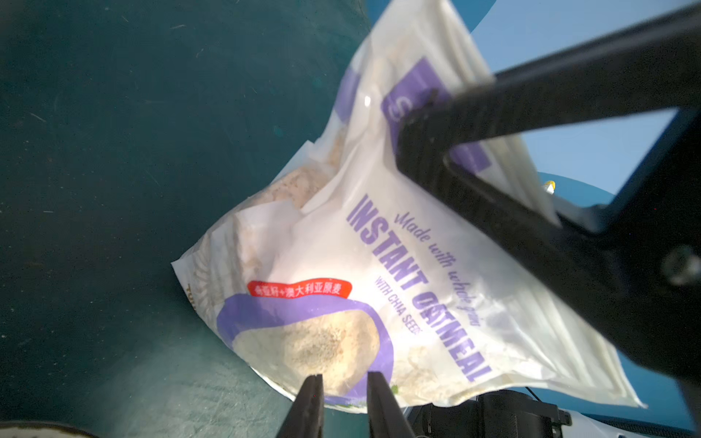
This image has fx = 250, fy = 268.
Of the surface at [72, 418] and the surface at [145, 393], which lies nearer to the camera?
The surface at [72, 418]
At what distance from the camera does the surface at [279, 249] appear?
3.8 in
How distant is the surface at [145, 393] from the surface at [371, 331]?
5.9 in
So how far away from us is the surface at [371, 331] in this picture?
4.0 in
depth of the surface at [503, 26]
16.3 in
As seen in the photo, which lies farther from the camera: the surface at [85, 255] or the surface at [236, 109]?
The surface at [236, 109]
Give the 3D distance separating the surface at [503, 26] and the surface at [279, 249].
21.6 in
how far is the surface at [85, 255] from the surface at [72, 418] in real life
3.2 in
